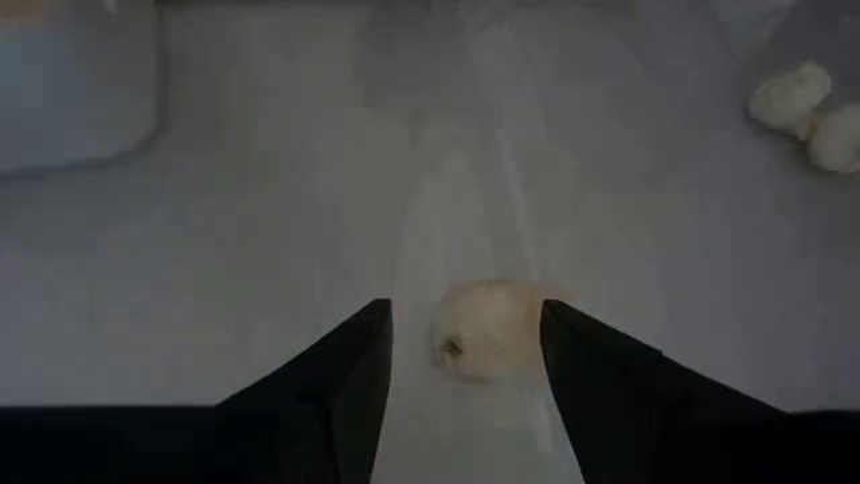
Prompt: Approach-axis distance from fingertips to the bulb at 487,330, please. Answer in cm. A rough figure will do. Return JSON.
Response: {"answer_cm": 8}

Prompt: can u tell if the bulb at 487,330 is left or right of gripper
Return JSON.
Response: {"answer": "right"}

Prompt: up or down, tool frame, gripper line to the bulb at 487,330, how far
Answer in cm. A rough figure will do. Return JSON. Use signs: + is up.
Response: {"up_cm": -5}

